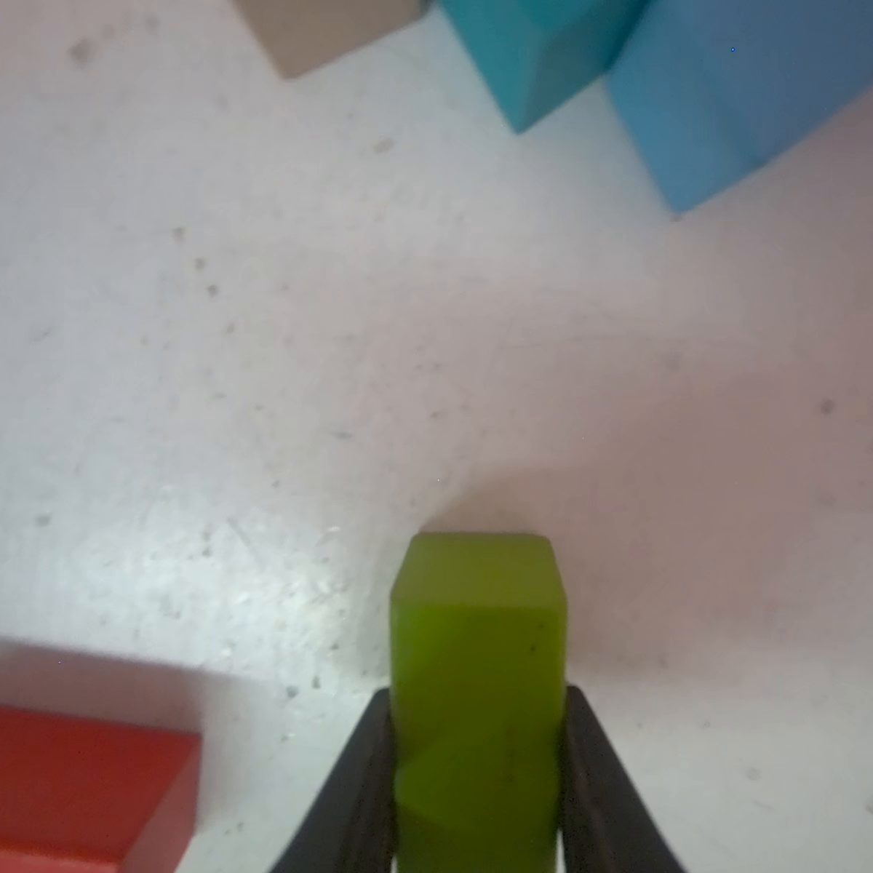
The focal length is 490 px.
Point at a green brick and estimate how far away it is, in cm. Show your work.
Position in the image: (479, 592)
Endpoints: (391, 703), (564, 703)
Size in the image = 564 - 391 = 173 px
Actual size ≈ 2.8 cm
Distance from the camera = focal length · actual size / size in the image = 490 · 2.8 / 173 = 7.9 cm
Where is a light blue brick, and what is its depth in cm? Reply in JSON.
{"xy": [732, 74], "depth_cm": 7.1}
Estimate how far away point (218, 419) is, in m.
0.10
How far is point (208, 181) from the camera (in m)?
0.09
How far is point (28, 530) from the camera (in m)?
0.10
